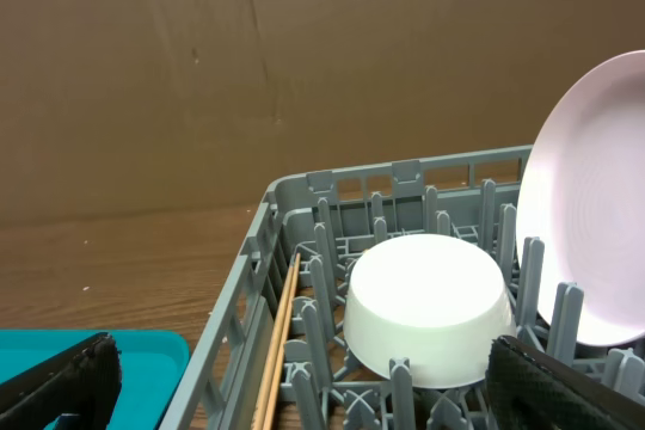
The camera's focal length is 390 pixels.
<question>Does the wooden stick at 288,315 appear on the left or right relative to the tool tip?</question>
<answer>left</answer>
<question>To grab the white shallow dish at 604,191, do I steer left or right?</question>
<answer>right</answer>
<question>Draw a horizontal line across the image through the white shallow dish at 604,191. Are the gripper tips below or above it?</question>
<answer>below</answer>
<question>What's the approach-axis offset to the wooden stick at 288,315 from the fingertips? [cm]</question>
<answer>21.2</answer>
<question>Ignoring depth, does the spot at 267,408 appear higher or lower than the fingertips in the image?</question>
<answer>lower</answer>
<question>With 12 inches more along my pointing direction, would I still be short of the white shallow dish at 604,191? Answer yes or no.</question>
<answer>no</answer>
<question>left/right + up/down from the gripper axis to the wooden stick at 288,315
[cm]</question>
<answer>1.4 left, then 16.2 down</answer>
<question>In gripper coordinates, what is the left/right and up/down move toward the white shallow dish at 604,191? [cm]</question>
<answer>20.5 right, then 2.4 down</answer>
